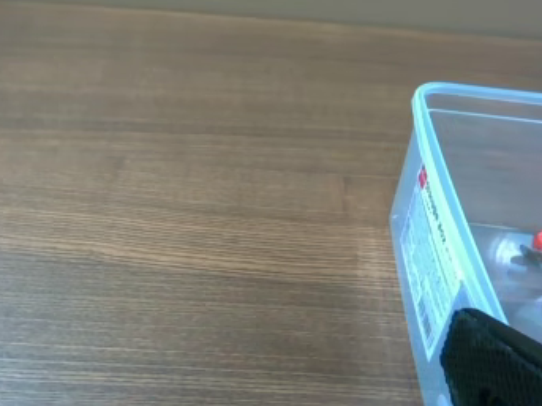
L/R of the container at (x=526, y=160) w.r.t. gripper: right
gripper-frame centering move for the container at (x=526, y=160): 0.192 meters right / 0.067 meters down
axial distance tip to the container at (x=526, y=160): 0.202 meters
